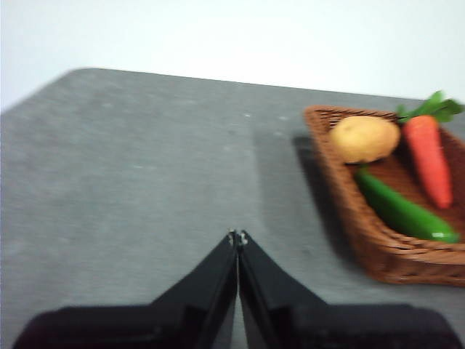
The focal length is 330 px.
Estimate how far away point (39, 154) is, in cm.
38.8
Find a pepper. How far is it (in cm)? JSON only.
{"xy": [410, 219], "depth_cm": 30.1}
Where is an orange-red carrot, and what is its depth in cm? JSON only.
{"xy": [420, 131], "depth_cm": 41.7}
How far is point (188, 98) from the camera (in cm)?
61.1
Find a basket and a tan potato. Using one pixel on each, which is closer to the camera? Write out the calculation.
Basket: pixel (393, 257), depth ≈ 24.0 cm
Tan potato: pixel (360, 138), depth ≈ 40.1 cm
Comparison: 24.0 < 40.1
Closer to the camera: basket
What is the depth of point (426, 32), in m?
0.689
